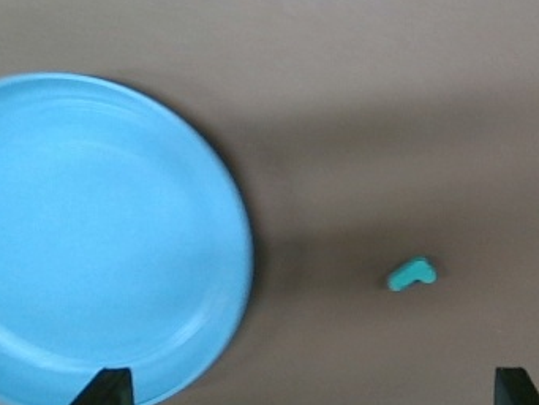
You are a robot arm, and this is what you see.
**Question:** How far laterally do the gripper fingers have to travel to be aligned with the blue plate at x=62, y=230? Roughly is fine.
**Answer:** Roughly 6 in to the left for the blue plate at x=62, y=230.

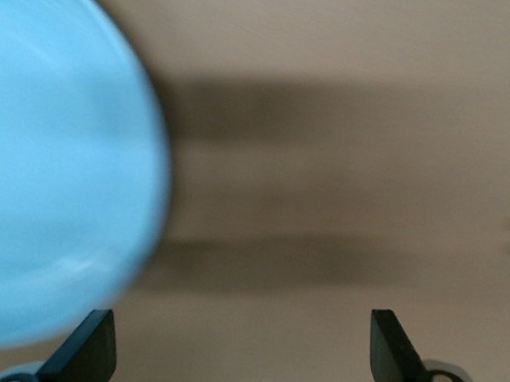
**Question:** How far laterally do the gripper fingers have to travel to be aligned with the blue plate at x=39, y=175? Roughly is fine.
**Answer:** Roughly 4 in to the left for the blue plate at x=39, y=175.

